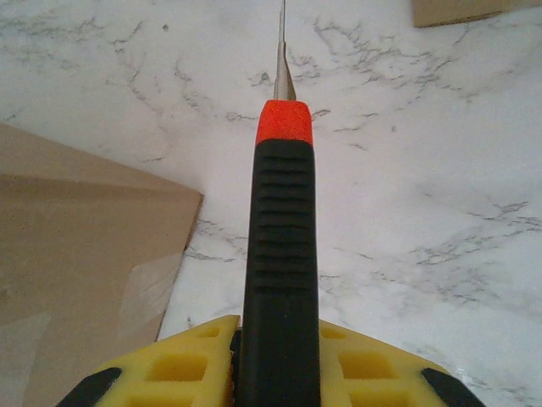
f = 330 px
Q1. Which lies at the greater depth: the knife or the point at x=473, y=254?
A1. The point at x=473, y=254

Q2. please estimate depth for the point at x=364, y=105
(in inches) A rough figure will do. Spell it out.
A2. Eight inches

